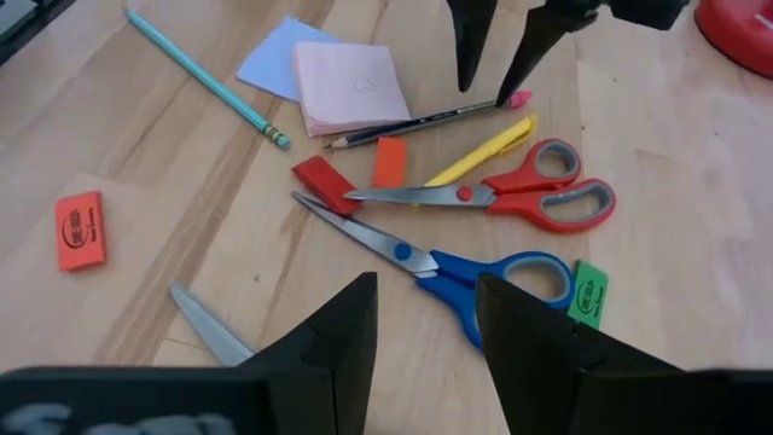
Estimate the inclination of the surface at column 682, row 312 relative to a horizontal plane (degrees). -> 0 deg
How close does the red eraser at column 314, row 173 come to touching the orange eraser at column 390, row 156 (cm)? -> 1.3 cm
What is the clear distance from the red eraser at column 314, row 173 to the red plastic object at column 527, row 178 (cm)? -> 8.6 cm
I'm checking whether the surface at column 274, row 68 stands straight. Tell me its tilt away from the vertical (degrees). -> 88 deg
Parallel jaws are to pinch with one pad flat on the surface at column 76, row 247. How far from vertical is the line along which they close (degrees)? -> 1 deg
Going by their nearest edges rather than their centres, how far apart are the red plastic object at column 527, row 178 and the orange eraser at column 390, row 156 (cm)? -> 5.2 cm
